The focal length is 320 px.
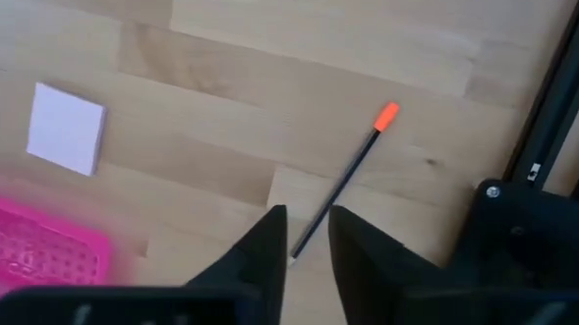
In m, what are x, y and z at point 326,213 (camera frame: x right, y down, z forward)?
(0.034, 0.047, 0.296)

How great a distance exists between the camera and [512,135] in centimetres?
26.1

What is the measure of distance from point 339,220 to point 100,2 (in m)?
0.312

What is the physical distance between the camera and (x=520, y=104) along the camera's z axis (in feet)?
0.839

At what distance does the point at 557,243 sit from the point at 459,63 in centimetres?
14.9

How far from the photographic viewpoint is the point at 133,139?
1.011 feet

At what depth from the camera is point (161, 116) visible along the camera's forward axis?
0.298m

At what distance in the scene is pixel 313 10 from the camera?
260mm

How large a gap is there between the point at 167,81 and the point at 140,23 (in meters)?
0.056

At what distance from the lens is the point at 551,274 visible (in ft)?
0.698

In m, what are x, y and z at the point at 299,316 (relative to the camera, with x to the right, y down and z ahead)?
(0.010, 0.159, 0.326)

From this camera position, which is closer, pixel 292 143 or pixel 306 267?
pixel 292 143

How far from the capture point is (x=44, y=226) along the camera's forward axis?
0.342m

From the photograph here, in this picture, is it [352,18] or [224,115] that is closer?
[352,18]

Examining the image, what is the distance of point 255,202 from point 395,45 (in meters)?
0.184

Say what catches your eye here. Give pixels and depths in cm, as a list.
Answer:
- orange-ended pencil [346, 178]: 28.6 cm

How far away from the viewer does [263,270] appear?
2.41 inches

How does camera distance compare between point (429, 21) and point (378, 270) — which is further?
point (429, 21)
